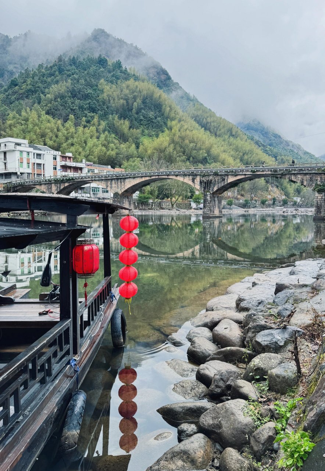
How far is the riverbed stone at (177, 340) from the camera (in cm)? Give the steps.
Opposite edges: (168, 336), (184, 345)
Physical size ≈ 34.2 cm
Size in pixels = sqrt((184 - 168)^2 + (345 - 336)^2) = 18 px
Focal length ≈ 370 px
Distance from the camera = focal length * physical size / size in pixels = 370 * 34.2 / 18 = 703.0 cm
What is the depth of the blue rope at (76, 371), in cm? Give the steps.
Opposite edges: (70, 359), (78, 390)
Physical size ≈ 37.3 cm
Size in pixels = sqrt((78 - 70)^2 + (390 - 359)^2) = 32 px
Distance from the camera = focal length * physical size / size in pixels = 370 * 37.3 / 32 = 431.3 cm
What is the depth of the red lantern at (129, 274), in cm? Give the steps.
Opposite edges: (118, 273), (137, 273)
Physical size ≈ 38.1 cm
Size in pixels = 137 - 118 = 19 px
Distance from the camera = focal length * physical size / size in pixels = 370 * 38.1 / 19 = 741.9 cm
